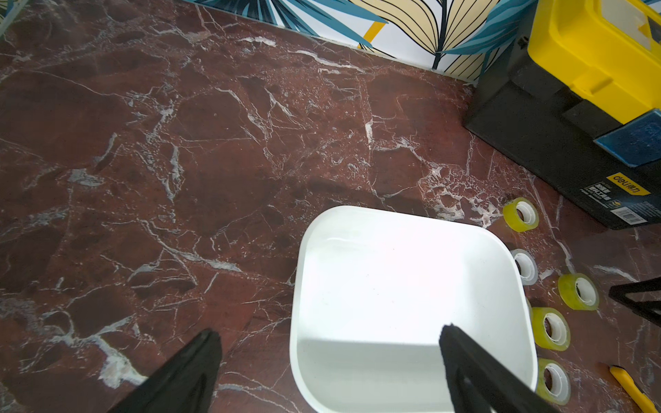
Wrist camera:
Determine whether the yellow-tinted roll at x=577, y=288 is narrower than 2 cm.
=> no
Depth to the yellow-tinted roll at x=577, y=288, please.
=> 34.8 cm
